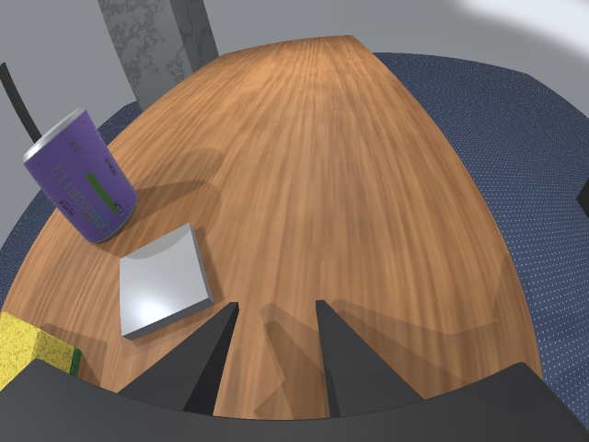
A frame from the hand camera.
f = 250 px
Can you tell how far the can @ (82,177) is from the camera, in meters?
~0.142 m
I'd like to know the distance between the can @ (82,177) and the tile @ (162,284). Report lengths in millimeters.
~113 mm
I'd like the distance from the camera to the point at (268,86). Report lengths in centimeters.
~37.2 cm
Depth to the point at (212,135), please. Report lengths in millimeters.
~274 mm
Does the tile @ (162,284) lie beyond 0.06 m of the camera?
yep
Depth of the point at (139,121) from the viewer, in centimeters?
~41.6 cm
